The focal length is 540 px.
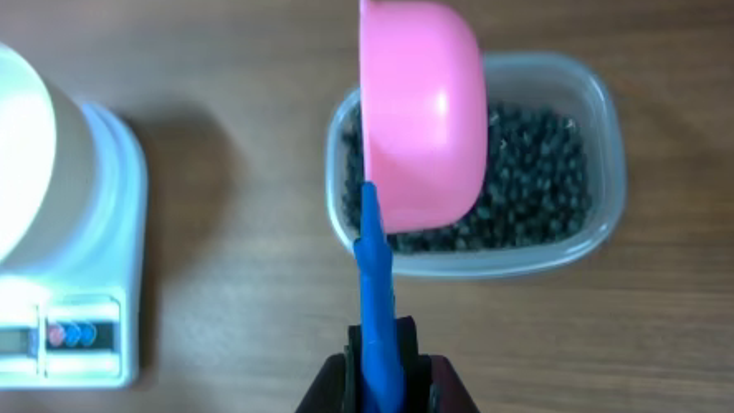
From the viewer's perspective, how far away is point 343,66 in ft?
1.334

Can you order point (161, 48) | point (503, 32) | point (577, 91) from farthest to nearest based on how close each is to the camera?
1. point (161, 48)
2. point (503, 32)
3. point (577, 91)

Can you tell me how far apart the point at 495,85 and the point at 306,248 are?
0.571 ft

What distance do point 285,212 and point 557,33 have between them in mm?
232

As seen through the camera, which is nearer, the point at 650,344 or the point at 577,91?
the point at 577,91

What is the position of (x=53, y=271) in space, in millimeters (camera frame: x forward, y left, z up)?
(398, 226, -47)

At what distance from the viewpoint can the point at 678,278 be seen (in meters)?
0.316

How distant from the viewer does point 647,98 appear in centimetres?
33.9

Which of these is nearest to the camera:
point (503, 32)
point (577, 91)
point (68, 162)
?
point (577, 91)

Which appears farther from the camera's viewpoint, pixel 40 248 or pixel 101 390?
pixel 101 390

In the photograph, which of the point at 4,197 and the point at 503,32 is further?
the point at 4,197

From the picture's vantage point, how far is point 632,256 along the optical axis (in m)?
0.325

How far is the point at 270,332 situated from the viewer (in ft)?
1.255

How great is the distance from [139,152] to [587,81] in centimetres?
33.2

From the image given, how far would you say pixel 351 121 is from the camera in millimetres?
315

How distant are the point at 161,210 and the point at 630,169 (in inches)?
13.52

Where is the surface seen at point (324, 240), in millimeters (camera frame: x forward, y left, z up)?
(384, 29, -24)

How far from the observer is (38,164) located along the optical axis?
16.50 inches

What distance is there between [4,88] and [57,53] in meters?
0.110

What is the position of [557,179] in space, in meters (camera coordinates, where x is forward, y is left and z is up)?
(0.313, -0.114, 0.016)

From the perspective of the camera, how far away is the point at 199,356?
39.4 cm

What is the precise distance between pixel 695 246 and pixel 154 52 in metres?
0.436

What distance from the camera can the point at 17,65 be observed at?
362 millimetres
